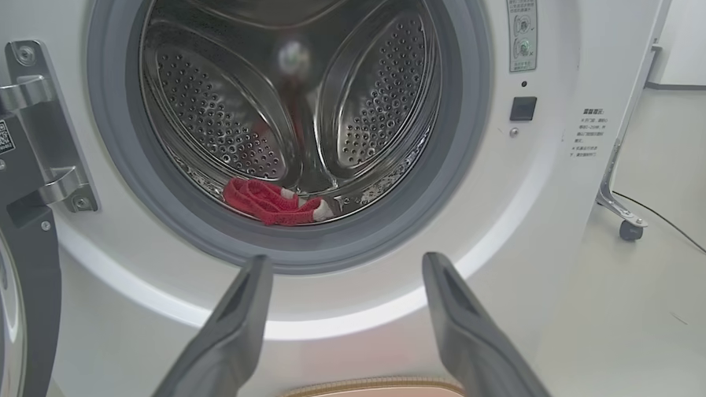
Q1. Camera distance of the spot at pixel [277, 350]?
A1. 39.0cm

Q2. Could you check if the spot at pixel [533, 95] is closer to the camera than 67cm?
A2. Yes

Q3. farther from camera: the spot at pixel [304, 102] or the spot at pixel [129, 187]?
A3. The spot at pixel [304, 102]

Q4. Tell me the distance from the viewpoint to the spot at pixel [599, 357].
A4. 65.4cm

